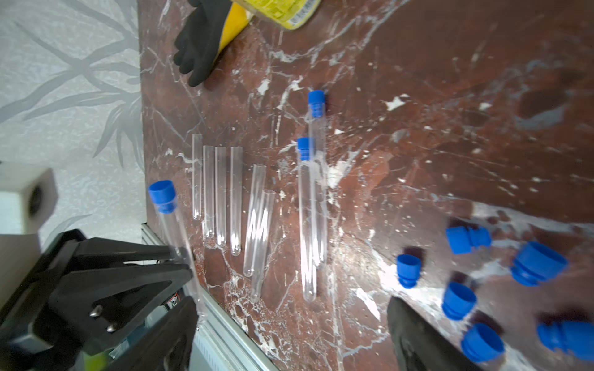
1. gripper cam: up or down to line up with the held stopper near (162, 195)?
Up.
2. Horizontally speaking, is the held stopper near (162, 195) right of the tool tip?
No.
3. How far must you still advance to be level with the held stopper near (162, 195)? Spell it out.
Six centimetres.
